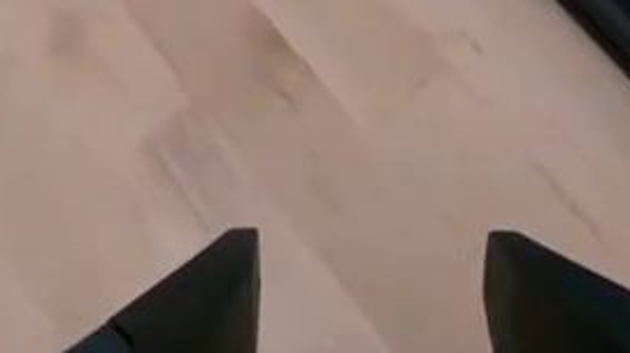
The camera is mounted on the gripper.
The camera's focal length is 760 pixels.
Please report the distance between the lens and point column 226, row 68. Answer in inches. The depth is 12.0 inches.
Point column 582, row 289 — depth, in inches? Approximately 3.3 inches.
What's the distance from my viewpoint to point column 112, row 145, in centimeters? Estimated at 29.1 centimeters.
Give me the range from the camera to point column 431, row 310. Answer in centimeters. Approximately 28.4 centimeters.
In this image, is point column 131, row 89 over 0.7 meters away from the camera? No
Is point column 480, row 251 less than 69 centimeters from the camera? Yes
